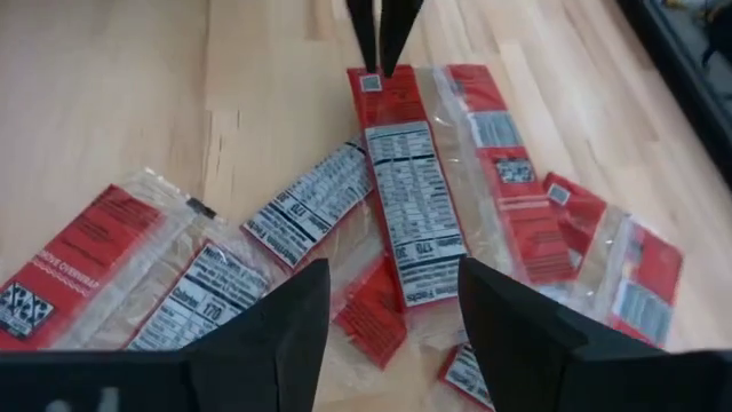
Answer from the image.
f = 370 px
How far does the arm still need to advance before the fingertips are even with the long bag near (406, 206)?
(A) 2.8 in
(B) 1.9 in
(C) 1.3 in
(D) 4.1 in
(D) 4.1 in

Gripper needs to go left or right to reach the long bag near (406, 206)?
(A) right
(B) left
(A) right

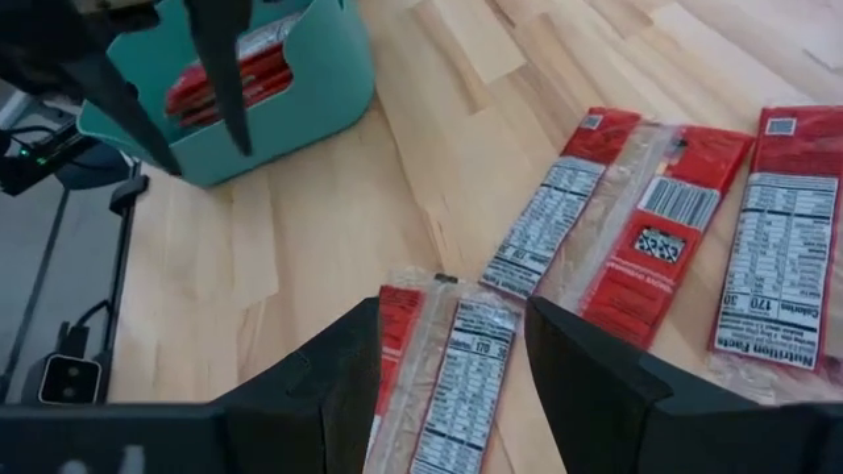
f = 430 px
How far does the arm still need to advance before the fingertips are even with the packet near (448, 356)?
(A) 10.4 in
(B) 2.6 in
(C) 5.2 in
(C) 5.2 in

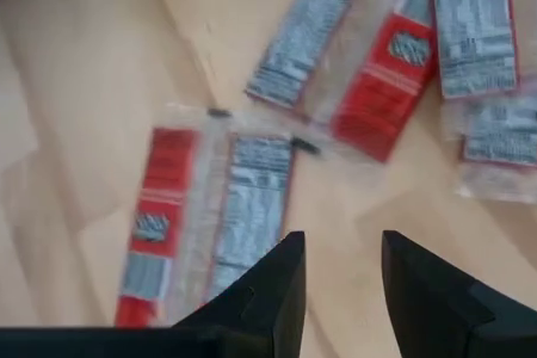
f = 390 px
How far does the arm still need to advance before the fingertips are even with the packet near (208, 217)?
(A) 3.3 in
(B) 5.1 in
(B) 5.1 in

